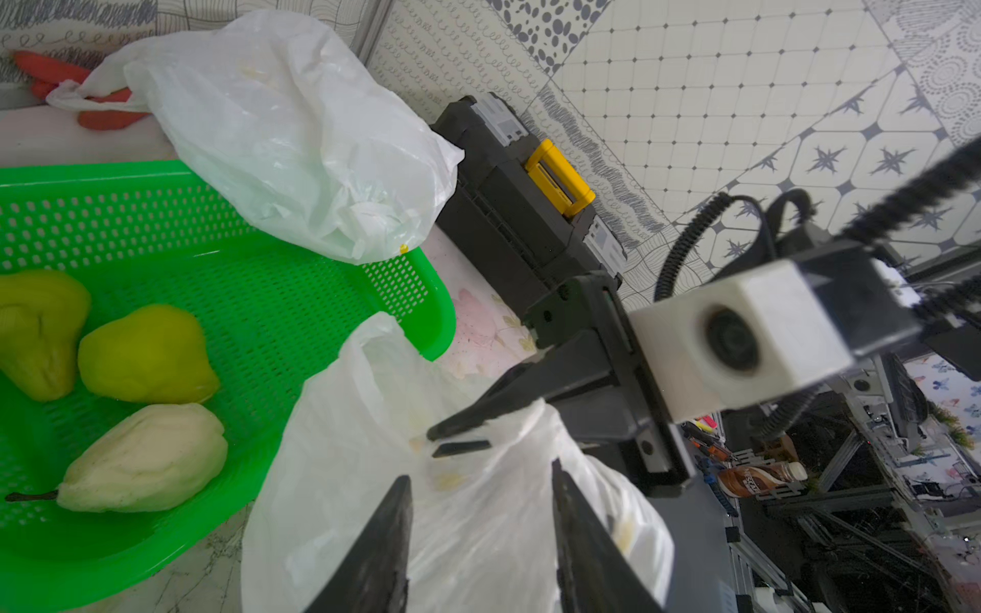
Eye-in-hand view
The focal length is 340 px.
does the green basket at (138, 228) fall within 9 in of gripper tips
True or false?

False.

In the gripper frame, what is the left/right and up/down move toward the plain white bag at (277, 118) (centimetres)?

The alignment correction needed for the plain white bag at (277, 118) in the tool frame is 21.5 cm to the left and 8.2 cm up.

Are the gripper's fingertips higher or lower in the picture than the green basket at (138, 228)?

The gripper's fingertips are lower in the picture.

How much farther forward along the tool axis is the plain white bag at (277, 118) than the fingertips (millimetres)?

Around 340 mm forward.

